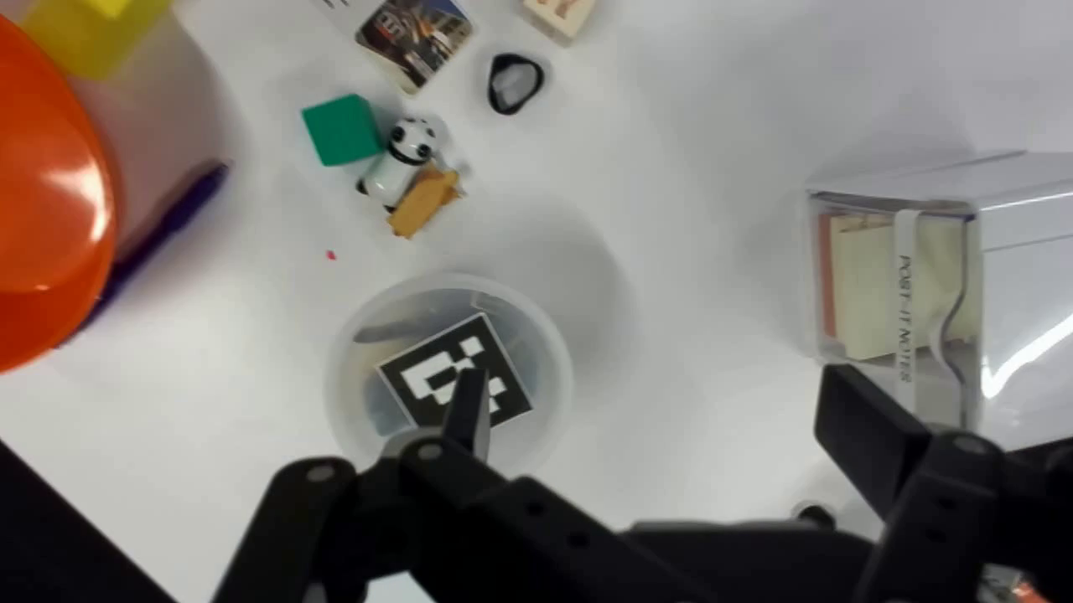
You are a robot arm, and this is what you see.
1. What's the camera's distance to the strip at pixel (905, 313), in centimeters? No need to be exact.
around 28 centimeters
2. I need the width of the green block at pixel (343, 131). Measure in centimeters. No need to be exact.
around 3 centimeters
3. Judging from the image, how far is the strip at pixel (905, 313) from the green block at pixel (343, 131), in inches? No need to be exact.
around 11 inches
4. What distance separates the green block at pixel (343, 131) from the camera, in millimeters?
around 315 millimeters
